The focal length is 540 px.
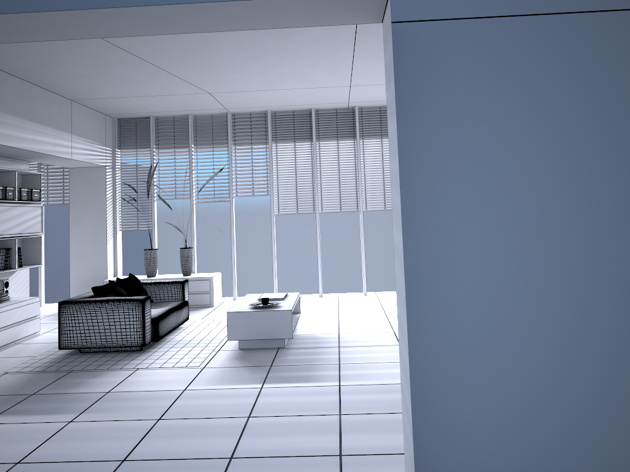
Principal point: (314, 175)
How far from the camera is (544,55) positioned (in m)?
2.55

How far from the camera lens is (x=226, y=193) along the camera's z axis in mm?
8915

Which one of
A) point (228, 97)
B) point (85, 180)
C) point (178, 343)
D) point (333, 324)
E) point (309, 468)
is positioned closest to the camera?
point (309, 468)

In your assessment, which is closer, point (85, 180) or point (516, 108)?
point (516, 108)

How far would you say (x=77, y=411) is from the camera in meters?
3.84

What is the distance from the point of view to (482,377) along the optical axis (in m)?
2.46

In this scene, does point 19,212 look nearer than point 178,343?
No

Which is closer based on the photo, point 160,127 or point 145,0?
point 145,0

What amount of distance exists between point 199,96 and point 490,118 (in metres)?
5.75

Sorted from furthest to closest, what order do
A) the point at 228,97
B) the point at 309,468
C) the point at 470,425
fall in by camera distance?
the point at 228,97 → the point at 309,468 → the point at 470,425

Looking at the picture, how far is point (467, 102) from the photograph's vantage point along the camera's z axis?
255cm

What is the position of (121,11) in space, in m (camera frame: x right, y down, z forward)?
(-0.83, -0.70, 2.32)

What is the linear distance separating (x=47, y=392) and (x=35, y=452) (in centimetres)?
124

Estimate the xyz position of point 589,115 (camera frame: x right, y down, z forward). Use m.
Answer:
(1.28, -0.28, 2.52)

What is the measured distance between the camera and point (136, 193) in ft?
28.5

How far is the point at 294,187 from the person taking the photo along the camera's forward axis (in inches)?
350

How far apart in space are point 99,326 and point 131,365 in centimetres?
69

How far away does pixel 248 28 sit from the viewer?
2590mm

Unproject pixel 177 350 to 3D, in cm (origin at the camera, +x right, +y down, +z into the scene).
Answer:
(-140, 177, 551)

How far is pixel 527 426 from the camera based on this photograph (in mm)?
2435

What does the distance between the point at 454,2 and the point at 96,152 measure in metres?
7.02

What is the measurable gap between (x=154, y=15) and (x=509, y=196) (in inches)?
70.7

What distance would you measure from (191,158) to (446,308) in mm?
6952
